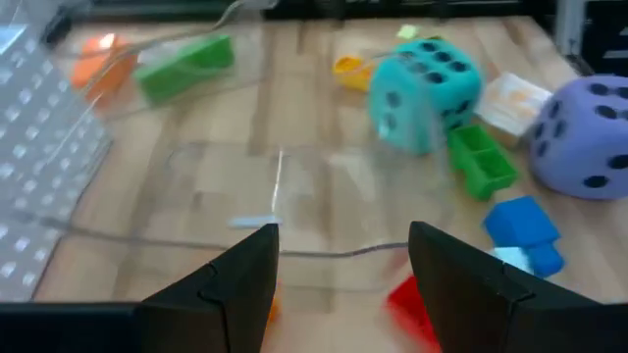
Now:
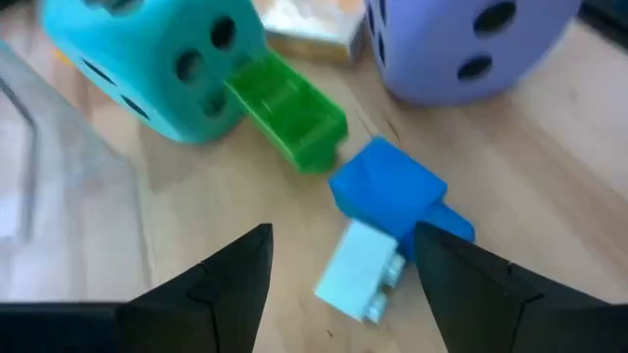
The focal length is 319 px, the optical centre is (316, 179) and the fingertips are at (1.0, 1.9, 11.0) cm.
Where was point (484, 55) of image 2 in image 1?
[604, 177]
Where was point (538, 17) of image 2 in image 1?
out of view
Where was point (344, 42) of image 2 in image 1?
[516, 135]
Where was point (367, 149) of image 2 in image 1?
[521, 199]
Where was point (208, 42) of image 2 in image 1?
[455, 109]
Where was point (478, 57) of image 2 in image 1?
[600, 177]
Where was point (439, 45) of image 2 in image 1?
[582, 162]
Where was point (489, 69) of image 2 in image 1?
[603, 186]
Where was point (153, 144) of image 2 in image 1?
[378, 142]
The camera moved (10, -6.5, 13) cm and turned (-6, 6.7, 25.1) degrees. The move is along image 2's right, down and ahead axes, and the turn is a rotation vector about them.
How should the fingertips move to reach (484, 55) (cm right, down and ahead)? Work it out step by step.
Same point in image 1: (604, 177)
Lens distortion: small, but the parallax is too slight for a reliable depth
Depth by eye ~ 14.6 cm
Right of the camera ~ 7.8 cm
Down from the camera ~ -5.8 cm
From the fingertips = (right, down, depth) - fingertips = (7.8, -5.8, 14.6) - (1.0, 1.9, 11.0) = (6.8, -7.7, 3.6) cm
Between the fingers? no
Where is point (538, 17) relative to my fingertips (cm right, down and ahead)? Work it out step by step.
Same point in image 1: out of view, so can't triangulate
Depth by eye ~ 13.2 cm
Right of the camera = (x - centre x) * depth / focal length = (538 - 316) * 13.2 / 319 = 9.2 cm
Down from the camera = (y - centre y) * depth / focal length = (17 - 179) * 13.2 / 319 = -6.7 cm
From the fingertips = (right, down, depth) - fingertips = (9.2, -6.7, 13.2) - (1.0, 1.9, 11.0) = (8.2, -8.6, 2.2) cm
Between the fingers? no
